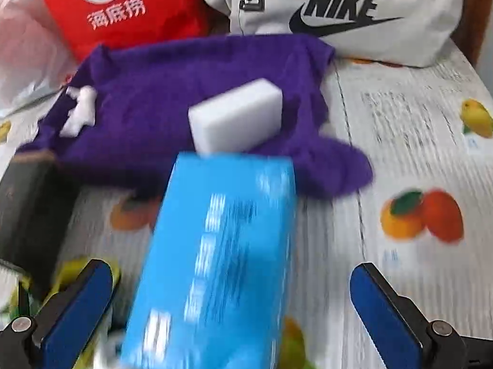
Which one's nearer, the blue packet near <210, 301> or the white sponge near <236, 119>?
The blue packet.
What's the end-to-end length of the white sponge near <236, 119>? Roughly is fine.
Around 84 millimetres.
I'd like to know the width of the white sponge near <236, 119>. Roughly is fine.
Around 55 millimetres.
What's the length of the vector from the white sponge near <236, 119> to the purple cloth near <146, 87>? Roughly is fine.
Around 194 millimetres.
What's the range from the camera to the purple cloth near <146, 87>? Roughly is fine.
Around 369 millimetres.
